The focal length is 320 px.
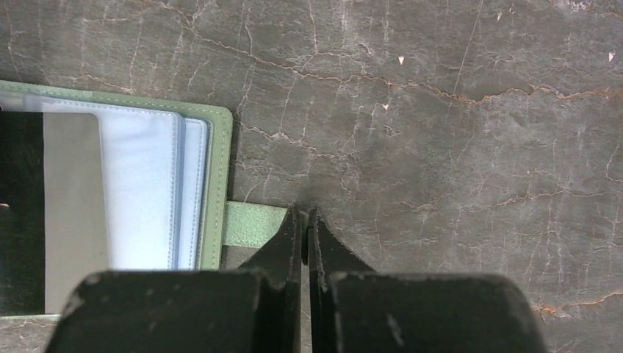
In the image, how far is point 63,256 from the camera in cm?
13.5

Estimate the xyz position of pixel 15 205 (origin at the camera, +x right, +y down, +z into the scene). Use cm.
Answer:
(-12.0, 1.1, 12.8)

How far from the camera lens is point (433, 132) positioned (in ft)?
0.537

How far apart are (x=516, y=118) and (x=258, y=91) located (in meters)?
0.138

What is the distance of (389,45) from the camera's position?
15.4 cm

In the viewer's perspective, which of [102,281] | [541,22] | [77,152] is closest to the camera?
[102,281]

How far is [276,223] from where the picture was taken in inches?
6.16

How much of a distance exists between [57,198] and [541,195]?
242mm

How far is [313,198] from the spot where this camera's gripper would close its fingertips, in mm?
11

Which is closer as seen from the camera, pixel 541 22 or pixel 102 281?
pixel 102 281

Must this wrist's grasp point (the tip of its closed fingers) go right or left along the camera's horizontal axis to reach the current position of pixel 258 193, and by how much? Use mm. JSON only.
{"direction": "left", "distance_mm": 23}

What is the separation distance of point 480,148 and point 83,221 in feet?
0.638

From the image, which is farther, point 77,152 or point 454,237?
point 454,237

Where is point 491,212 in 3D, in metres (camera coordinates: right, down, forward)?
(0.101, 0.019, 0.175)

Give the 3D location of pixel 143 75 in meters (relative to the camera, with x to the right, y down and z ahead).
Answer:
(-0.073, -0.045, 0.139)

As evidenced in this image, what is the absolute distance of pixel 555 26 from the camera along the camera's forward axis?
167mm

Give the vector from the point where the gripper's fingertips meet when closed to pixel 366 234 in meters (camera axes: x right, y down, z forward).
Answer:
(0.031, 0.013, 0.016)

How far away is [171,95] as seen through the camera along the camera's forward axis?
0.465 feet

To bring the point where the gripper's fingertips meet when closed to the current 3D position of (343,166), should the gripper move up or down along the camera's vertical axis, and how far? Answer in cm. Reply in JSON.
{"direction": "up", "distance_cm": 2.2}

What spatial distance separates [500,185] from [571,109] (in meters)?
0.058

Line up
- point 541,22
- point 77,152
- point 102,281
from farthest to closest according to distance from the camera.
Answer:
point 541,22 → point 77,152 → point 102,281

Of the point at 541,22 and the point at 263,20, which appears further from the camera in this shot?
the point at 541,22

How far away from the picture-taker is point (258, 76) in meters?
0.146

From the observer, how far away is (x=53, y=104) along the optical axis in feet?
0.416

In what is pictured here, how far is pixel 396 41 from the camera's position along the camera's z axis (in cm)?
15.4

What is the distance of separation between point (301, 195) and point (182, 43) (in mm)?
88

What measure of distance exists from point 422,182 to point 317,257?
99 millimetres
